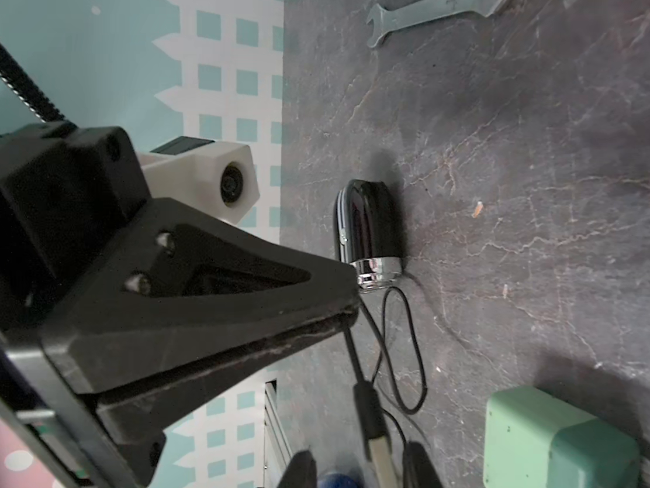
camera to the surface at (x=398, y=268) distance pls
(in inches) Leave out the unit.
9.7
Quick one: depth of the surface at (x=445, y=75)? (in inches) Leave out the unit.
8.3
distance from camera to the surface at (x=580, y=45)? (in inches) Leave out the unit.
5.5
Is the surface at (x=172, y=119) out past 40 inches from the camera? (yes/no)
no
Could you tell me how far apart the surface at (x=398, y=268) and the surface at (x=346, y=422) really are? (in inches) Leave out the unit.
7.0
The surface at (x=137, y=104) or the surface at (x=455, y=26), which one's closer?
surface at (x=455, y=26)
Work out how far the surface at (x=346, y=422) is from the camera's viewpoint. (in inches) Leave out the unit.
14.0
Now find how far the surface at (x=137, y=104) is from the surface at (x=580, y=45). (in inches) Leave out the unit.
21.3
